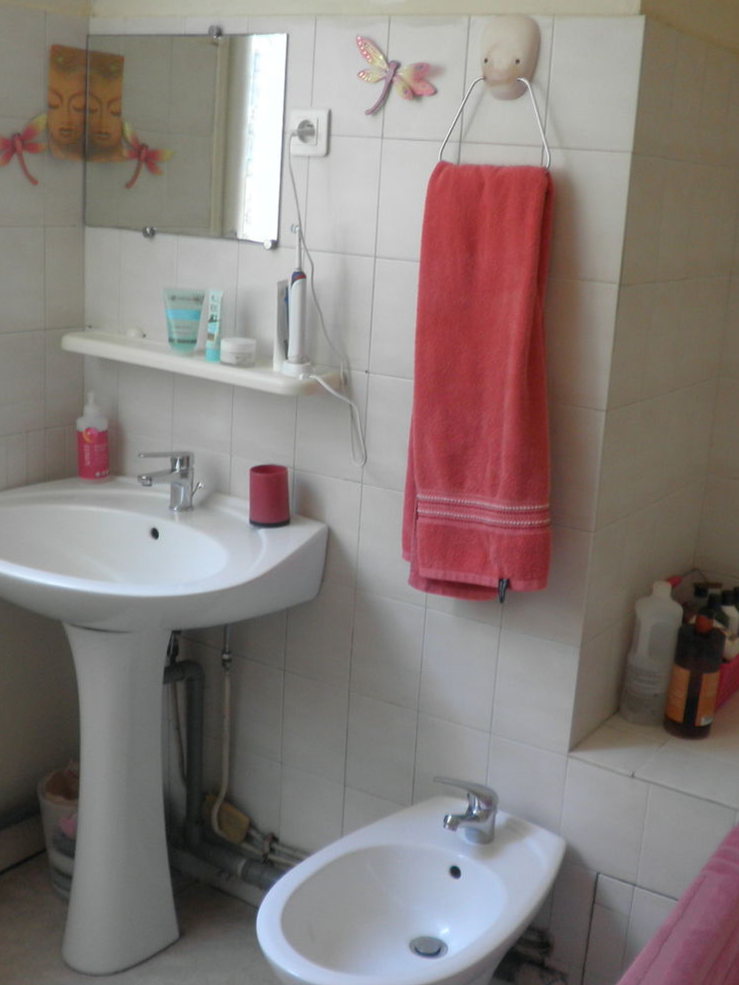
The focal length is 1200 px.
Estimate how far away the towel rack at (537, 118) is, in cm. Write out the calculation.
Edges: (438, 156), (552, 156)
Real span ≈ 17.7 cm
Span in the image = 552 − 438 = 114 px
Distance from the camera = focal length × real span / span in the image = 1200 × 17.7 / 114 = 186.3 cm
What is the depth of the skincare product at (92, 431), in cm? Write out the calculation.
Edges: (90, 393), (94, 480)
Real span ≈ 17.6 cm
Span in the image = √((94 − 90)² + (480 − 393)²) = 87 px
Distance from the camera = focal length × real span / span in the image = 1200 × 17.6 / 87 = 242.8 cm
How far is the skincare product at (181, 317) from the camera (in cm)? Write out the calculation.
Edges: (184, 289), (184, 353)
Real span ≈ 12.2 cm
Span in the image = 353 − 289 = 64 px
Distance from the camera = focal length × real span / span in the image = 1200 × 12.2 / 64 = 228.8 cm
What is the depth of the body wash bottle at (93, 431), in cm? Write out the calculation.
Edges: (91, 393), (93, 480)
Real span ≈ 17.7 cm
Span in the image = √((93 − 91)² + (480 − 393)²) = 87 px
Distance from the camera = focal length × real span / span in the image = 1200 × 17.7 / 87 = 244.1 cm
